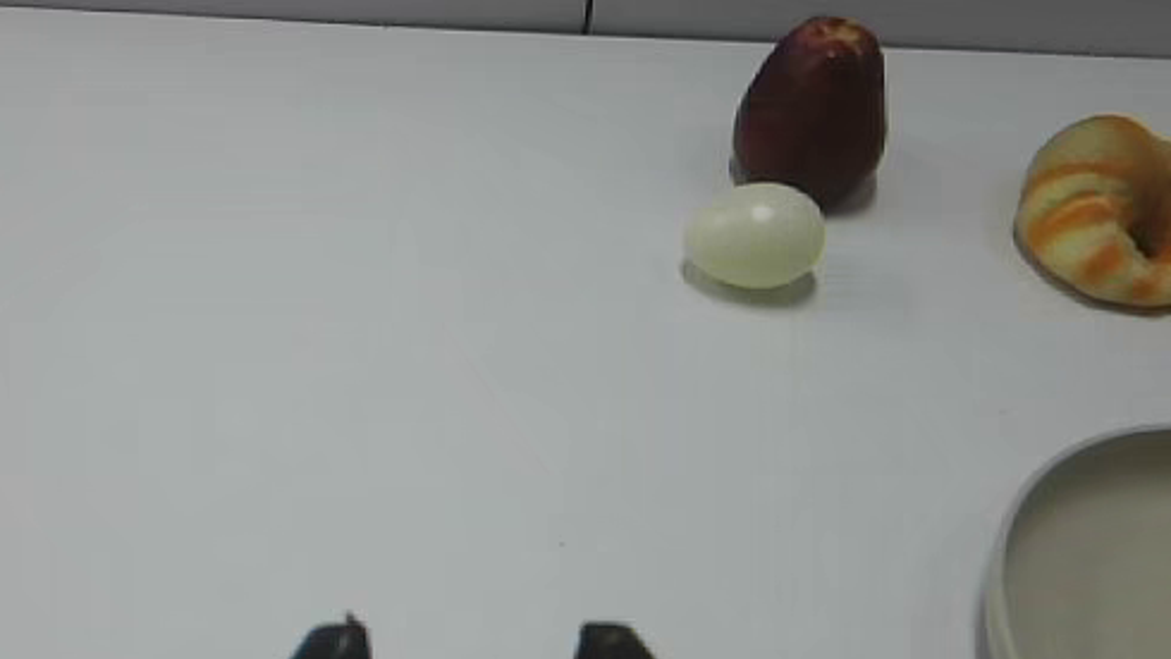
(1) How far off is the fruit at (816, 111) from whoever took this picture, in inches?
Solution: Maybe 19.8 in.
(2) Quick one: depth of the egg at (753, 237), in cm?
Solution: Approximately 47.4 cm.
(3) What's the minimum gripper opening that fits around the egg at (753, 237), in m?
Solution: The egg at (753, 237): about 0.056 m.
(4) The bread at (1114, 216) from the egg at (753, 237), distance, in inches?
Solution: Just about 6.2 in.
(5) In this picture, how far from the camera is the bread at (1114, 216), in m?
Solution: The depth is 0.496 m.
